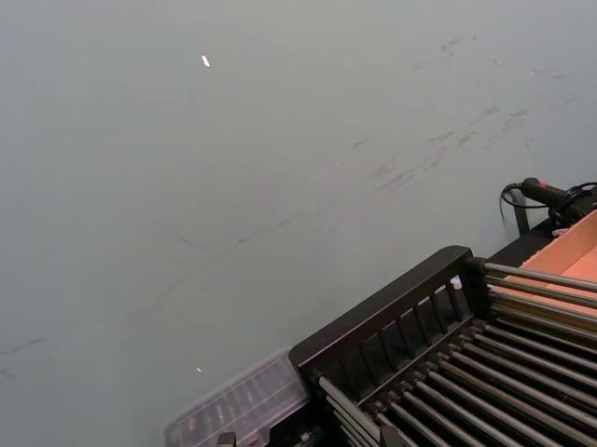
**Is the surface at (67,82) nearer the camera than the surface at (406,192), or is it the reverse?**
The surface at (67,82).

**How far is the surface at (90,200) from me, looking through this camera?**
Around 14.9 inches.

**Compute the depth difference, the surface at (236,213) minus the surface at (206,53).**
Around 2.6 inches.

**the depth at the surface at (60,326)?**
Around 15.8 inches.

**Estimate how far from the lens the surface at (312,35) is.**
Around 15.7 inches.

